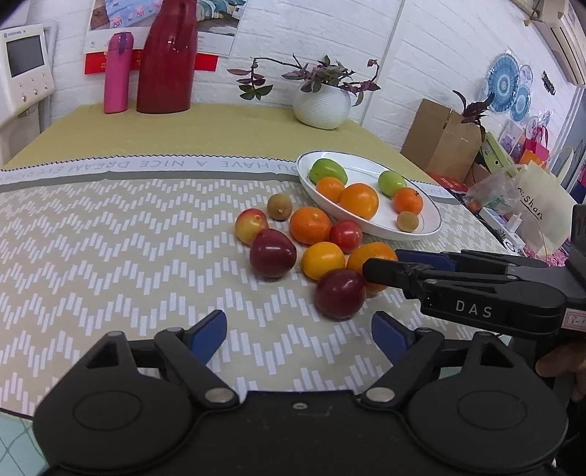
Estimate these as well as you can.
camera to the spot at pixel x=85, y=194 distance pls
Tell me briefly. The camera sees the spot at pixel x=85, y=194 at a depth of 22.9 cm.
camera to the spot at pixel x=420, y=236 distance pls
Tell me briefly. The camera sees the spot at pixel x=420, y=236 at a depth of 26.9 cm.
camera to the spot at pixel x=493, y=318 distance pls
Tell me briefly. The camera sees the spot at pixel x=493, y=318 at a depth of 10.6 cm.
